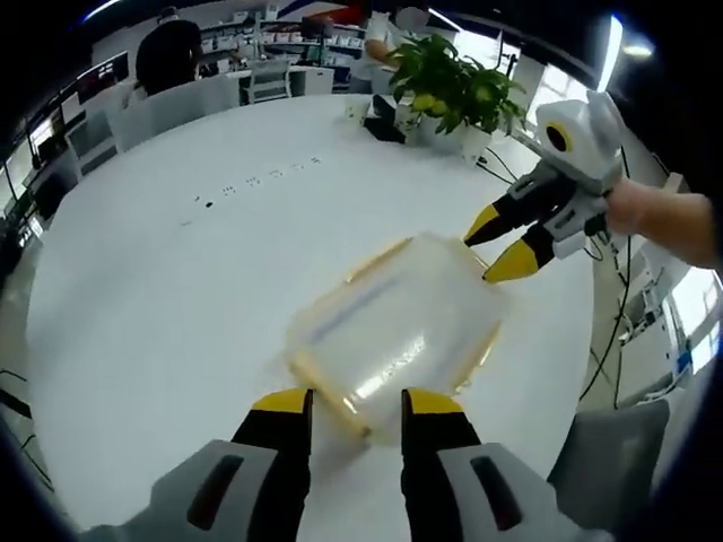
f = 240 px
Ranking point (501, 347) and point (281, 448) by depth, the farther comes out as point (501, 347).
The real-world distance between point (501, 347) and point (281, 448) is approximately twenty-six centimetres.
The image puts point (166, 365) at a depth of sixteen centimetres.
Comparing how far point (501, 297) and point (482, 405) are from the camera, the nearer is point (482, 405).
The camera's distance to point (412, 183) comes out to forty centimetres.
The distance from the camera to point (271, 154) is forty centimetres.
